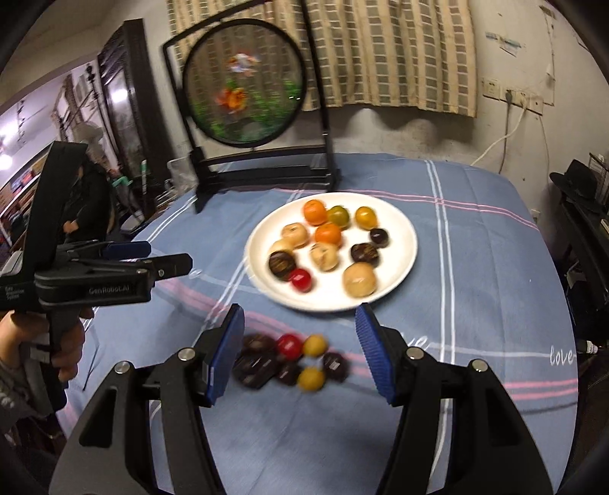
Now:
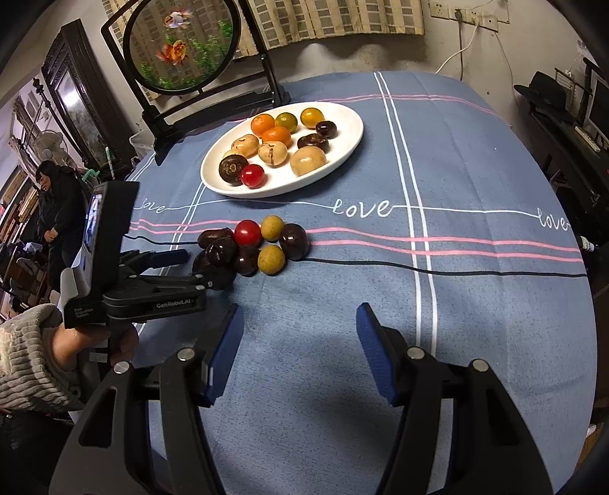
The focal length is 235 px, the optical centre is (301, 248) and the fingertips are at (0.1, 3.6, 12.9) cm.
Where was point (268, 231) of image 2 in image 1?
[311, 351]
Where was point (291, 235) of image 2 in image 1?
[334, 363]
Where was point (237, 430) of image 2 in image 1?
out of view
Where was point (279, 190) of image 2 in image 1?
[327, 309]
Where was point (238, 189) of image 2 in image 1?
[283, 289]
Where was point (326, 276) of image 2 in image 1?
[359, 401]
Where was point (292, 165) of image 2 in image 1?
[344, 281]
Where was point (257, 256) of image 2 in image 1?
[299, 374]
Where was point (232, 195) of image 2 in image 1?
[278, 297]
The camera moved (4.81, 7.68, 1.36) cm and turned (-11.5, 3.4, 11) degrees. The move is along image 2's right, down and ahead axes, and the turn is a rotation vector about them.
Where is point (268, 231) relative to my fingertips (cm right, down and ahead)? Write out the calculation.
Match in image 1: (311, 351)
Lens distortion: too large to triangulate
Depth by eye ~ 24.4 cm
Right of the camera = (x - centre x) * depth / focal length = (268 - 301) * 24.4 / 235 = -3.4 cm
Down from the camera = (y - centre y) * depth / focal length = (231 - 248) * 24.4 / 235 = -1.8 cm
From the fingertips = (right, down, depth) - fingertips = (-3.4, -1.8, 24.4) - (0.1, 3.6, 12.9) = (-3.5, -5.4, 11.5) cm
Between the fingers? no
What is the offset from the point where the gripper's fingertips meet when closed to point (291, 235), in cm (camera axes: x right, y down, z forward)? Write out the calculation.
Match in image 1: (334, 363)
Lens distortion: too large to triangulate
Depth by eye ~ 22.0 cm
Right of the camera = (x - centre x) * depth / focal length = (291 - 301) * 22.0 / 235 = -0.9 cm
Down from the camera = (y - centre y) * depth / focal length = (235 - 248) * 22.0 / 235 = -1.2 cm
From the fingertips = (right, down, depth) - fingertips = (-0.9, -1.2, 22.0) - (0.1, 3.6, 12.9) = (-1.0, -4.8, 9.1) cm
Between the fingers? no
